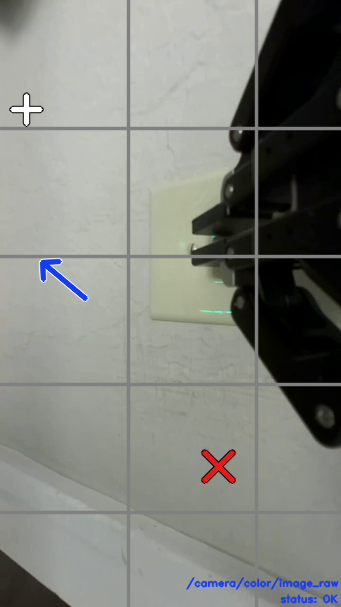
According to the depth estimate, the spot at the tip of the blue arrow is 27.0 centimeters from the camera.
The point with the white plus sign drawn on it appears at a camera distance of 27.8 centimeters.
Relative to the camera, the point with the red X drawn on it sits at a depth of 18.8 centimeters.
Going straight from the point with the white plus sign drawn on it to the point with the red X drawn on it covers 29.5 centimeters.
